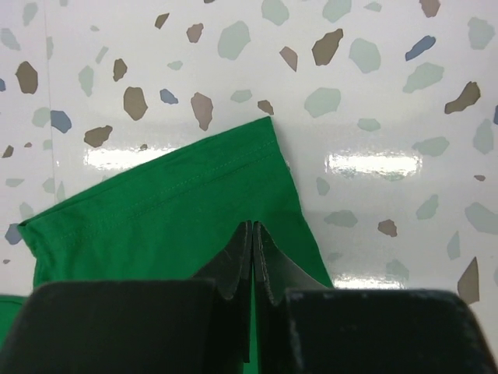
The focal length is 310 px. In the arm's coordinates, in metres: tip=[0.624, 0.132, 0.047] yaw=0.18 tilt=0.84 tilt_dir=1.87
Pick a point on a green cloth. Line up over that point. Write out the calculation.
Green cloth: at (158, 220)
Going straight down, the gripper lands at: (258, 221)
Error right in the picture ≈ -0.060 m
Error up in the picture ≈ 0.000 m
Picture right, in the arm's axes = (cos(yaw), sin(yaw)) = (cos(0.18), sin(0.18)) = (0.984, 0.179)
Picture up, in the arm's axes = (-sin(yaw), cos(yaw)) = (-0.179, 0.984)
Move = error right × picture right + error up × picture up = -0.060 × (0.984, 0.179) + 0.000 × (-0.179, 0.984) = (-0.059, -0.011) m
New position = tip + move = (0.624, 0.132) + (-0.059, -0.011) = (0.565, 0.121) m
Length of the move = √((-0.059)² + (-0.011)²) = 0.060 m
Lined up before the move (within 0.02 m)? 0.060 ≥ 0.02, so no
